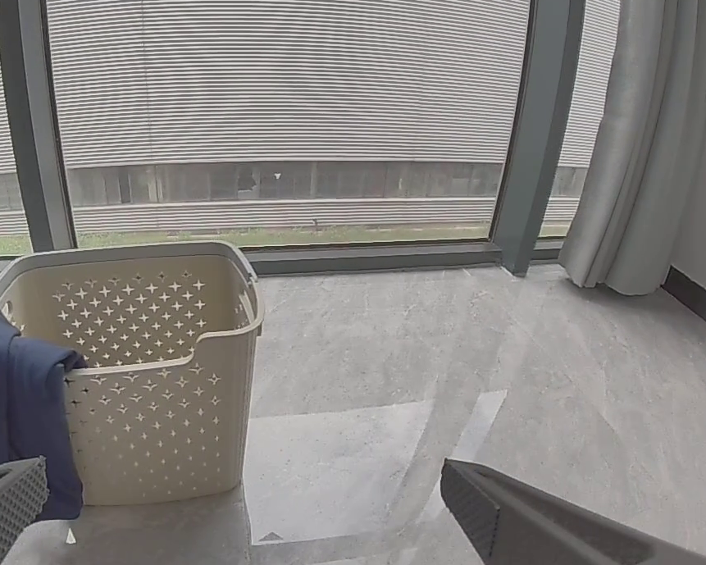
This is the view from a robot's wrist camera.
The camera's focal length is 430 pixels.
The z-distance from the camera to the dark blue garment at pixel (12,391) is 0.350 meters.
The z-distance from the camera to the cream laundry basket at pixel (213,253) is 0.657 meters.
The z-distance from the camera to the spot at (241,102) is 1.071 meters.
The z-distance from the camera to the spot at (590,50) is 1.240 meters.
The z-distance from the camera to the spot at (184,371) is 0.473 meters.
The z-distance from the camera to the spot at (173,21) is 0.899 meters.
